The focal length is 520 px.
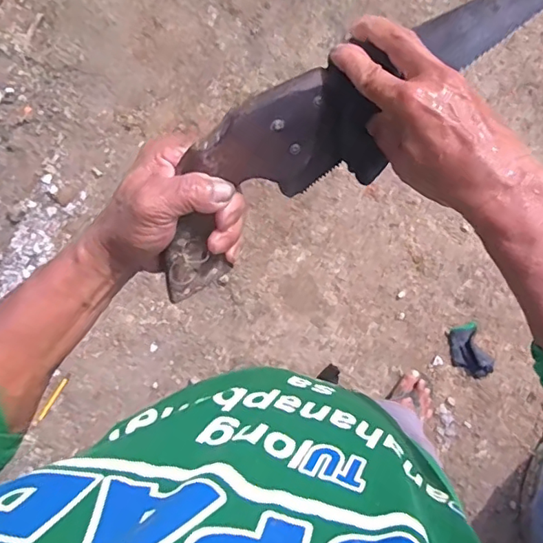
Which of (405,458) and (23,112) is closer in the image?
(405,458)

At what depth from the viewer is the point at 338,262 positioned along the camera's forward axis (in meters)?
1.370

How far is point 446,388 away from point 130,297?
876 millimetres

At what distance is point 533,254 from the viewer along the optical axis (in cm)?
27.9

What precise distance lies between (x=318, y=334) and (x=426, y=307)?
297 millimetres

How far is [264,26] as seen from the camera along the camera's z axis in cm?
152.2

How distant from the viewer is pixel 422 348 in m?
1.354

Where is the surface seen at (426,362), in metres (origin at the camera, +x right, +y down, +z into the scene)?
(0.411, 0.237, 1.349)

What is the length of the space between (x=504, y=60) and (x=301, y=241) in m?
0.808

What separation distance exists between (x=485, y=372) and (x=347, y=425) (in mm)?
1095

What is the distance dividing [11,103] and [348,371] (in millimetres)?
1280

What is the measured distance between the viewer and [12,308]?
1.224ft

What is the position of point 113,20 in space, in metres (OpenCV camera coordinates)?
(-0.468, -0.755, 1.559)

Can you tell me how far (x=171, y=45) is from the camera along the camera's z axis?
1.547 metres

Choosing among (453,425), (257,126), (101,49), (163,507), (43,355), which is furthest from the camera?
(101,49)

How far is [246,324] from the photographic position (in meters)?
1.388

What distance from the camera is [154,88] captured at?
5.119ft

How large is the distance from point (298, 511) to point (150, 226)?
189 mm

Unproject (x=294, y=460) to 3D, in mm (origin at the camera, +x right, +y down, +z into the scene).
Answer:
(16, 111, 321)

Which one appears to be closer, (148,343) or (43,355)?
(43,355)

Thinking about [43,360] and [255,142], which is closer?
[255,142]

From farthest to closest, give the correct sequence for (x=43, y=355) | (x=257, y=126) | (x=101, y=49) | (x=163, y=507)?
1. (x=101, y=49)
2. (x=43, y=355)
3. (x=257, y=126)
4. (x=163, y=507)

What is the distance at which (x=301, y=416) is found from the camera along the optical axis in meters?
0.363
